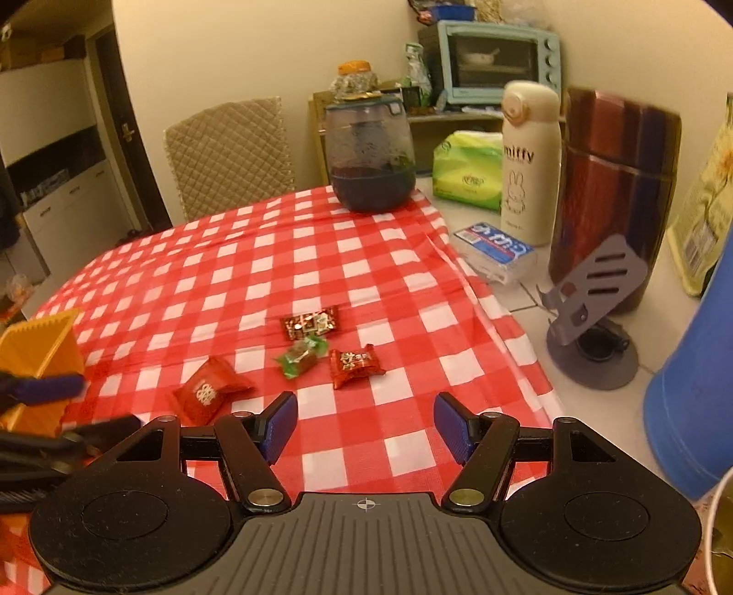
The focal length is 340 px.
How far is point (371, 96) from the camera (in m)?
0.389
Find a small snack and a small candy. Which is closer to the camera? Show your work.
Small snack: at (347, 364), depth ~ 24.7 cm
Small candy: at (316, 323), depth ~ 29.1 cm
Depths: 24.7 < 29.1
Closer: small snack
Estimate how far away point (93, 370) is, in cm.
29.6
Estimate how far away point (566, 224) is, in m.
0.274
